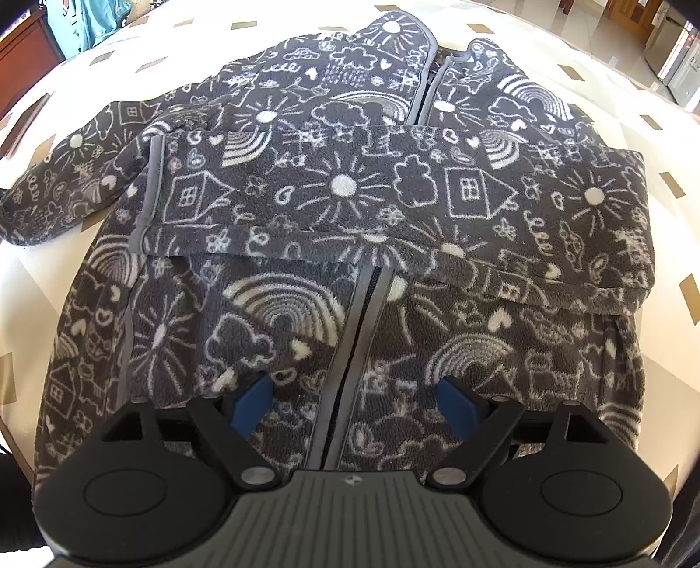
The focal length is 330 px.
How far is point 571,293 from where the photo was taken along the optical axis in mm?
157

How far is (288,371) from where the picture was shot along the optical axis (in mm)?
151

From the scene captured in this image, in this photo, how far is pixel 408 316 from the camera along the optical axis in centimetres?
16.3

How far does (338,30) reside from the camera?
0.334 m

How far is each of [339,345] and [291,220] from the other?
0.078m

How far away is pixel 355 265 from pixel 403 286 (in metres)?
0.028

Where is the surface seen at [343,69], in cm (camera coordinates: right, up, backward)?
(-0.7, 20.5, -23.2)

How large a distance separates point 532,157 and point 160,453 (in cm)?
27.8

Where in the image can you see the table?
(648, 131)

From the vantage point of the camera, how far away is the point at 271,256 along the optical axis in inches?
6.63

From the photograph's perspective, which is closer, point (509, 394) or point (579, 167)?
point (509, 394)

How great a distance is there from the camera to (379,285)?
0.166 metres

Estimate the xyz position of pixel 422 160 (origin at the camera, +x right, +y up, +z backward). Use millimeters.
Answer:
(47, 96, -201)

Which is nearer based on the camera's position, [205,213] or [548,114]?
[205,213]

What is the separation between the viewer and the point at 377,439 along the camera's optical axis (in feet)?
0.469

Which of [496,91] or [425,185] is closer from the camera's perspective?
[425,185]

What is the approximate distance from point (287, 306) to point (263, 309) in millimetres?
12

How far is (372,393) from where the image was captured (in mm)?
152
